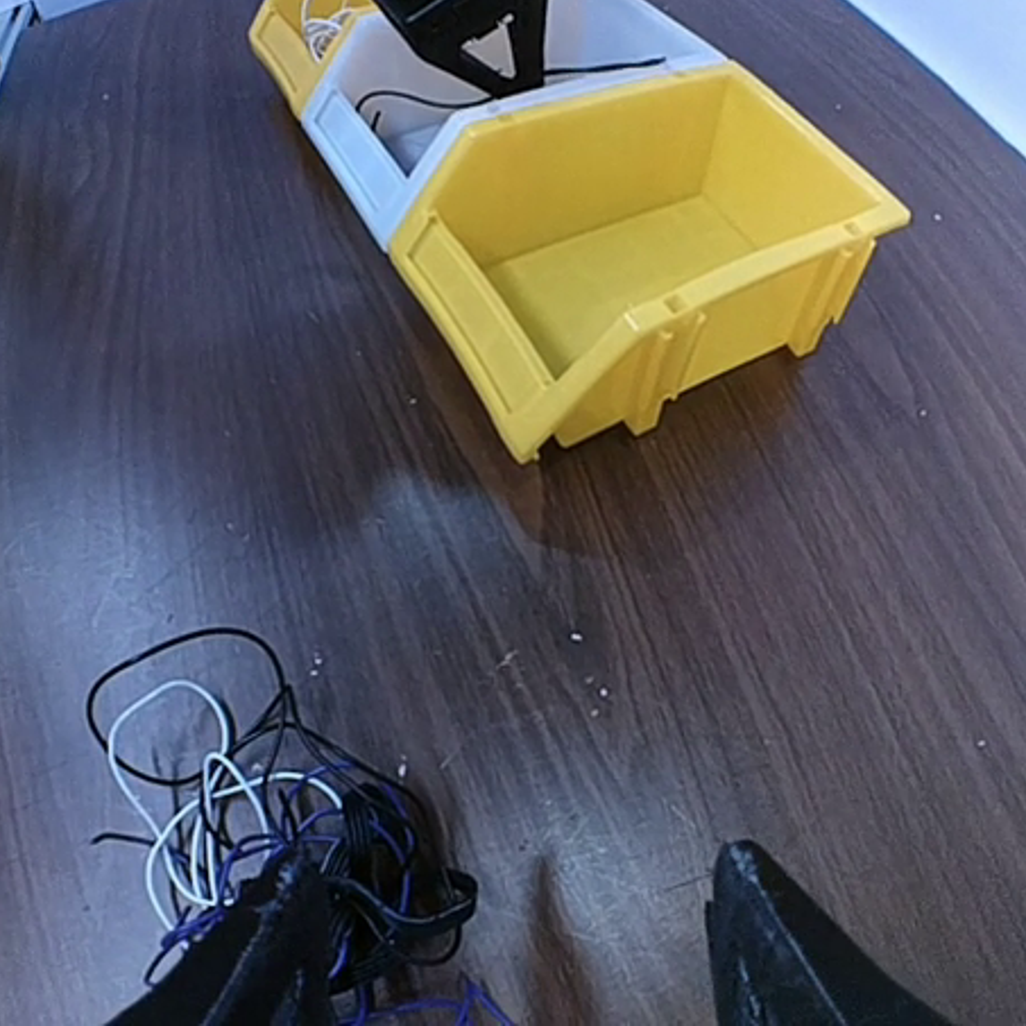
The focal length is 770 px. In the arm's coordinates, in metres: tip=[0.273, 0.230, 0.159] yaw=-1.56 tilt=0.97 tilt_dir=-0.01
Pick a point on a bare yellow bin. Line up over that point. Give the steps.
Bare yellow bin: at (614, 245)
Going straight down, the gripper lands at: (502, 897)
Offset right in the picture ≈ 0.054 m
Offset up in the picture ≈ 0.277 m
Picture right, in the arm's axes = (cos(yaw), sin(yaw)) = (cos(-1.56), sin(-1.56)) = (0.011, -1.000)
Picture up, in the arm's axes = (-sin(yaw), cos(yaw)) = (1.000, 0.011)
Move = offset right × picture right + offset up × picture up = 0.054 × (0.011, -1.000) + 0.277 × (1.000, 0.011) = (0.278, -0.051) m
New position = tip + move = (0.273, 0.230) + (0.278, -0.051) = (0.551, 0.179) m
Distance to move = √(0.278² + (-0.051)²) = 0.283 m
Lined up before the move (within 0.02 m)? 0.283 ≥ 0.02, so no
